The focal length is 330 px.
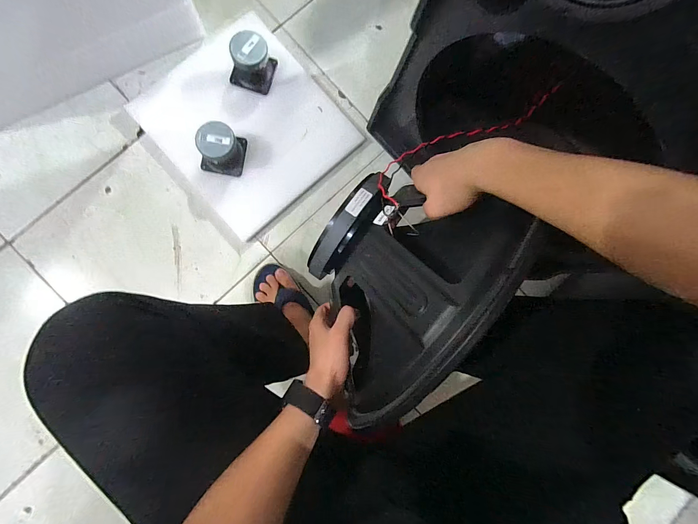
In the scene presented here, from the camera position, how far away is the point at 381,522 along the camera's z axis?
1.348 ft

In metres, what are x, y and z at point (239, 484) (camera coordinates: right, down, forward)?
(-0.114, 0.228, 0.337)

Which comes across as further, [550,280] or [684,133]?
[550,280]

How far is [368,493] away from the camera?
0.42 metres

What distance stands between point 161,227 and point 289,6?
0.65m

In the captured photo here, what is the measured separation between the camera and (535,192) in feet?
0.92

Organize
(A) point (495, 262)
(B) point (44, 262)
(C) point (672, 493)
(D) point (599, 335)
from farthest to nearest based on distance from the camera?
(C) point (672, 493)
(B) point (44, 262)
(D) point (599, 335)
(A) point (495, 262)

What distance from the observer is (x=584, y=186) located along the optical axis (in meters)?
0.25

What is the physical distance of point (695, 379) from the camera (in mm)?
344

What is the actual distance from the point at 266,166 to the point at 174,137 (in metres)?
0.22

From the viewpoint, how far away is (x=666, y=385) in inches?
14.40

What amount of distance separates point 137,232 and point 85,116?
0.944 ft

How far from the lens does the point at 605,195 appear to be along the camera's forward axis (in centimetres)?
23.8

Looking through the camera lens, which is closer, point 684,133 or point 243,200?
point 684,133

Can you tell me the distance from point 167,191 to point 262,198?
222 mm

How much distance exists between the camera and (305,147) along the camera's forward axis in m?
0.78

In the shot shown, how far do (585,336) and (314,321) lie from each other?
348 mm

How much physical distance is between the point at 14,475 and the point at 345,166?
100.6 centimetres

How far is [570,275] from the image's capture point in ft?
1.43

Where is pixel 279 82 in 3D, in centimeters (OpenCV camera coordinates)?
(-16.8, -42.7, 77.2)

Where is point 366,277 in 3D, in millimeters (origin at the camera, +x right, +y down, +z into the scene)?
(20, 18, 397)

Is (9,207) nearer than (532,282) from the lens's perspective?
No

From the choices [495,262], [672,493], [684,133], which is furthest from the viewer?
[672,493]
